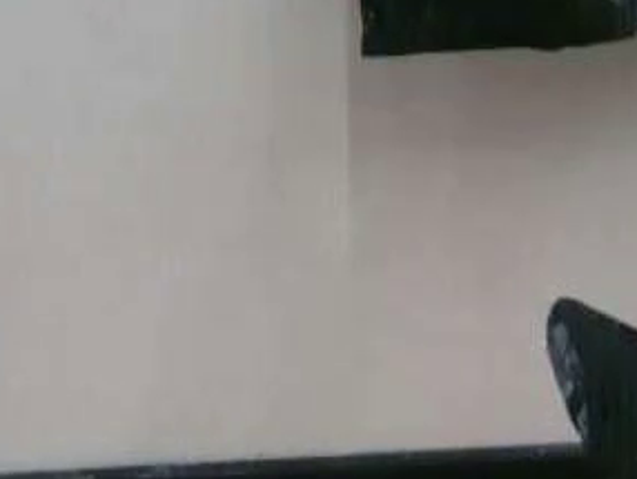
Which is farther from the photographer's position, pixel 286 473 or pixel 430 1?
pixel 286 473

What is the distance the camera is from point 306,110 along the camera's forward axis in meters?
0.470

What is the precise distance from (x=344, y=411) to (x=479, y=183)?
15.9 cm

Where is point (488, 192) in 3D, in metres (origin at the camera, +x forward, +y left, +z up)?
(0.506, -0.111, 0.022)

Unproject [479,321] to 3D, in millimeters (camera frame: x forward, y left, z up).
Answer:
(540, -114, -45)

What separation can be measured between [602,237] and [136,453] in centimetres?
35.5

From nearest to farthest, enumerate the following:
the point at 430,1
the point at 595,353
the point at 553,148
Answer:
1. the point at 595,353
2. the point at 430,1
3. the point at 553,148

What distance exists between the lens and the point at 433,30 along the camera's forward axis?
0.409 meters

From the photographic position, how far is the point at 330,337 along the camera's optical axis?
1.737 ft

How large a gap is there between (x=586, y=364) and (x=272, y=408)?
44.2 cm

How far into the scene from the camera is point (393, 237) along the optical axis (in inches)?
20.02

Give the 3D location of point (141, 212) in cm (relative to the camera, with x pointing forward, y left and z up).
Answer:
(47.7, 11.9, 1.4)

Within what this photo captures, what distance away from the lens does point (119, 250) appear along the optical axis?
0.484m

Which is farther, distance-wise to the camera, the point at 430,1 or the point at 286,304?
the point at 286,304

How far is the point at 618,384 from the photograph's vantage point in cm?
11.0

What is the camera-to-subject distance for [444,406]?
1.845 ft

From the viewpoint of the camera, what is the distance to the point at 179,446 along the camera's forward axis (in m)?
0.546

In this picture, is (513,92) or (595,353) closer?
(595,353)

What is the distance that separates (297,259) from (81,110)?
16.3cm

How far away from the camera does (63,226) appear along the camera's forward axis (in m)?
0.473

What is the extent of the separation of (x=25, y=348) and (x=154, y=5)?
0.690 feet

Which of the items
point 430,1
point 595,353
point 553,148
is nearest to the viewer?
point 595,353

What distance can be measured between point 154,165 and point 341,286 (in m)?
0.146
